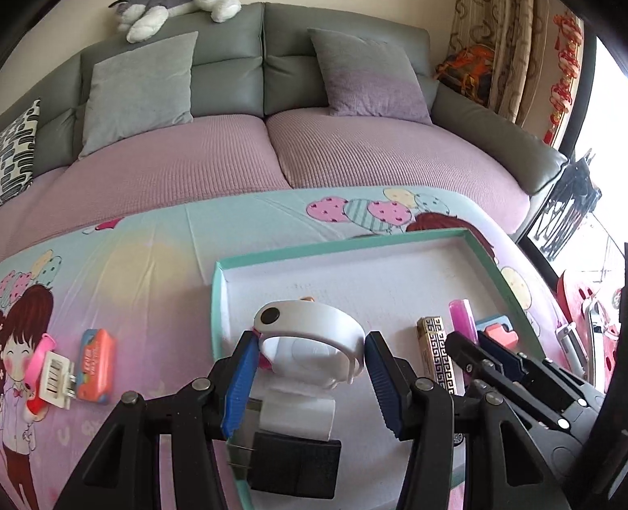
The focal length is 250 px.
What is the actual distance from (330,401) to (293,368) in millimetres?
30

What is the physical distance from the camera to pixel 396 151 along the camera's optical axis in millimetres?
499

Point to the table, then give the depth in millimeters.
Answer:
(140,271), 226 millimeters

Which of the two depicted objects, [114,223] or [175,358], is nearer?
[175,358]

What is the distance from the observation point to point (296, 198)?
337 millimetres

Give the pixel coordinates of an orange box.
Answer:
[95, 366]

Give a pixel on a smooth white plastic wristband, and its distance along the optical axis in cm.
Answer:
[310,331], 10.2 cm

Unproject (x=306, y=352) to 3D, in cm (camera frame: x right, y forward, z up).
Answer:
(-0.4, 13.5, -5.6)

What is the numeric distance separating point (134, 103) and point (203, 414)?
2.696 ft

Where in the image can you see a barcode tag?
[59,378]

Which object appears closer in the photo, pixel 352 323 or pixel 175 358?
pixel 352 323

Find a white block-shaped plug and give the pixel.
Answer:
[297, 412]

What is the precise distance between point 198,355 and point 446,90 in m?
1.31

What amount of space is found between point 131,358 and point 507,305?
0.39 metres

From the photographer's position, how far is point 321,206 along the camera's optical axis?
32.4cm

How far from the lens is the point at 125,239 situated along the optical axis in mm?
257

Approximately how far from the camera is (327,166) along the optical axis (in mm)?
445

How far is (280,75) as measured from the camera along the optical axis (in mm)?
704

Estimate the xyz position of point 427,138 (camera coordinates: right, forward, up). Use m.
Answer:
(0.333, 0.622, 0.350)

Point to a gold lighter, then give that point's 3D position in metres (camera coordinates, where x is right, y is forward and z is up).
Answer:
(437, 351), at (0.101, 0.175, -0.077)

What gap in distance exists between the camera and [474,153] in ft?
2.03

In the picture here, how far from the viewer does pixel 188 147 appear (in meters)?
0.46

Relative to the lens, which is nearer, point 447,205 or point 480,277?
point 480,277
